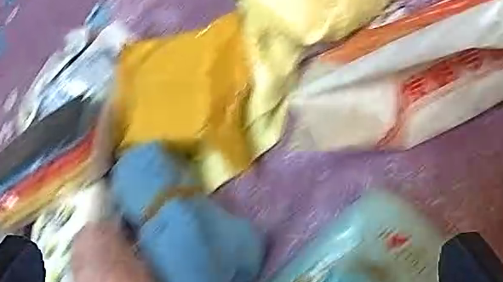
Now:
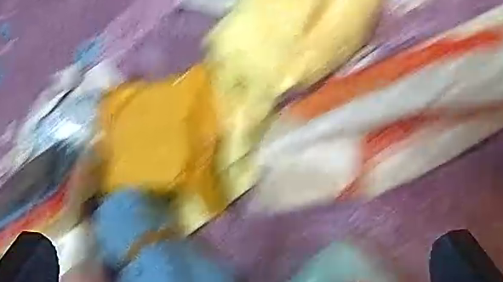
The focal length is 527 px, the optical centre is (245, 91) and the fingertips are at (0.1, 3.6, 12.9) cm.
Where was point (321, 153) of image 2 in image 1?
[357, 99]
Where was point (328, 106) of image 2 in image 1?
[363, 54]
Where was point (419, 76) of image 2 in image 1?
[458, 20]
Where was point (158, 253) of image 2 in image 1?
[180, 210]
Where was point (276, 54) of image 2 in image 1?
[303, 8]
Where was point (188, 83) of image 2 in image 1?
[211, 37]
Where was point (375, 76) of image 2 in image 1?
[409, 26]
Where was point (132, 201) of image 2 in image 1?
[152, 156]
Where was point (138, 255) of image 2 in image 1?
[159, 211]
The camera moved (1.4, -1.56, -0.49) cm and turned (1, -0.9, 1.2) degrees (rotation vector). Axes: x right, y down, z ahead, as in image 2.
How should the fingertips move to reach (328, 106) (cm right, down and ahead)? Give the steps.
Same point in image 1: (363, 54)
Lens distortion: small
Corrected for the turn = (363, 54) rotated by (-1, 0.9, -1.2) degrees = (371, 61)
Parallax in y = 61 − 106 = -45 px
Pixels from centre = 61 − 91 = -30 px
Depth = (focal length × move down − pixels from centre × move ahead) / parallax = (527 × (-1.56) − (-30) × (-0.49)) / (-45) = (-822.12 − 14.7) / (-45) = -836.82 / (-45) = 18.6 cm
Right of the camera = (x − centre x) × depth / focal length = (328 − 245) × 18.6 / 527 = 2.9 cm
Down from the camera = (y − centre y) × depth / focal length = (106 − 91) × 18.6 / 527 = 0.5 cm
From the fingertips = (right, down, depth) − fingertips = (2.9, 0.5, 18.6) − (0.1, 3.6, 12.9) = (2.8, -3.1, 5.7) cm
If I closed now, would that point be between the fingertips? no
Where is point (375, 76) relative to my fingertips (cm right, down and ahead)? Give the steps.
Same point in image 1: (409, 26)
Lens distortion: small
Corrected for the turn = (409, 26) rotated by (-1, 0.9, -1.2) degrees = (416, 32)
Parallax in y = 32 − 76 = -44 px
Pixels from centre = 32 − 91 = -59 px
Depth = (focal length × move down − pixels from centre × move ahead) / parallax = (527 × (-1.56) − (-59) × (-0.49)) / (-44) = (-822.12 − 28.91) / (-44) = -851.03 / (-44) = 19.3 cm
Right of the camera = (x − centre x) × depth / focal length = (375 − 245) × 19.3 / 527 = 4.8 cm
Down from the camera = (y − centre y) × depth / focal length = (76 − 91) × 19.3 / 527 = -0.5 cm
From the fingertips = (right, down, depth) − fingertips = (4.8, -0.5, 19.3) − (0.1, 3.6, 12.9) = (4.7, -4.1, 6.4) cm
If I closed now, would that point be between the fingertips? no
